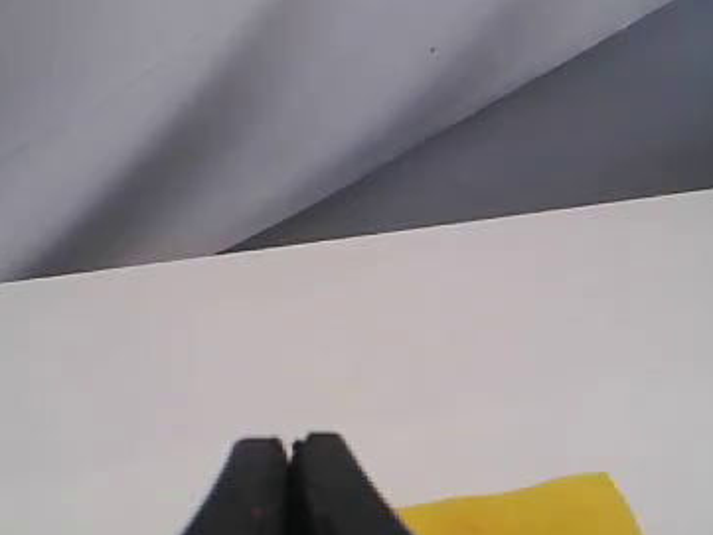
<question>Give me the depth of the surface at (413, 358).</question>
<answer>about 452 mm</answer>
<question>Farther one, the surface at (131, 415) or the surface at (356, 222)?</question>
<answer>the surface at (356, 222)</answer>
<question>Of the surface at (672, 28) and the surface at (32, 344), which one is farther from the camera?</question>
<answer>the surface at (672, 28)</answer>
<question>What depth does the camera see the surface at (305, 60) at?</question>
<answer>about 702 mm</answer>
